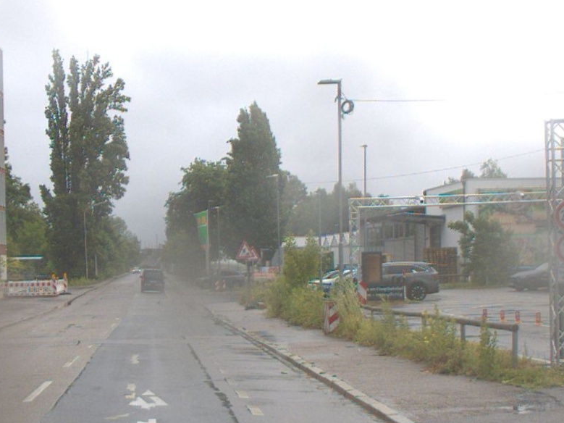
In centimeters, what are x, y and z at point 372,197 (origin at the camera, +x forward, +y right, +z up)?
(3566, 269, 39)

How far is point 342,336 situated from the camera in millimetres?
27772

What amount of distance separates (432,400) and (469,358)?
380 centimetres

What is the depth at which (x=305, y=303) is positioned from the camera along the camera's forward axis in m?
37.0

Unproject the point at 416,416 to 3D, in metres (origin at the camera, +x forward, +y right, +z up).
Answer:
(12.90, 1.47, -2.14)

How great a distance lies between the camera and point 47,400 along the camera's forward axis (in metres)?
13.7

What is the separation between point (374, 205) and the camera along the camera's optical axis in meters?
35.6

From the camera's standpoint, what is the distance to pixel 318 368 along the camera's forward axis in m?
19.5

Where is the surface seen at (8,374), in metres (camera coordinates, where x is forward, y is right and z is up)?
(17.62, -4.21, -2.39)

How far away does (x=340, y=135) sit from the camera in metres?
31.0

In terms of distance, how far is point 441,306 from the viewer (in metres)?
20.7

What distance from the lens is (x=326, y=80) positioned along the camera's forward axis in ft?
102

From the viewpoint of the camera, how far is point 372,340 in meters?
24.9

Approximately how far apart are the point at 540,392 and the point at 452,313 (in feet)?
16.4
